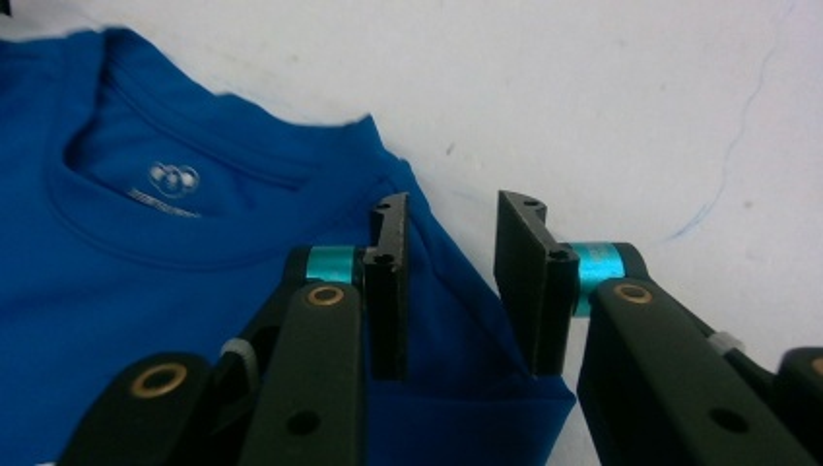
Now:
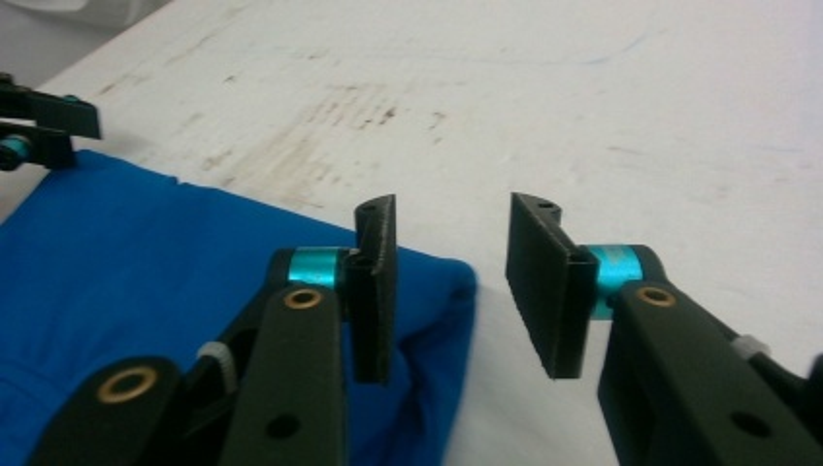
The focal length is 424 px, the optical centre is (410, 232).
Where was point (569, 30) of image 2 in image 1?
[576, 138]
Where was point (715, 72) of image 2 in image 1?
out of view
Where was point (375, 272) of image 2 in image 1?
on the gripper
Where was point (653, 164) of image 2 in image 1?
out of view
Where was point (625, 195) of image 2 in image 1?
out of view
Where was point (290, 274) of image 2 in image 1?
on the gripper
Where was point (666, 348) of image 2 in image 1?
on the gripper
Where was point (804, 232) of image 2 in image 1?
out of view
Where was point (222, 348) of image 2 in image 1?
on the gripper
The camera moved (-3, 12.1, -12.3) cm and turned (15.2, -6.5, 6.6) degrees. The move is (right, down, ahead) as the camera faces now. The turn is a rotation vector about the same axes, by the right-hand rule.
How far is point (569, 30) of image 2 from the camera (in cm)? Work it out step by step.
Same point in image 1: (576, 138)
Lens distortion: small
Corrected for the turn = (576, 138) rotated by (-15.2, 6.5, -6.6) degrees = (623, 228)
Disparity in y = 228 - 30 = 198 px
Pixels from centre = 228 - 232 = -4 px
Depth = (focal length * move down - pixels from centre * move ahead) / disparity = (424 * 12.1 - (-4) * (-12.3)) / 198 = (5130.4 - 49.2) / 198 = 5081.2 / 198 = 25.7 cm
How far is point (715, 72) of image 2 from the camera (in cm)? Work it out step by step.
Same point in image 1: out of view, so can't triangulate
Estimated depth ≈ 19.8 cm
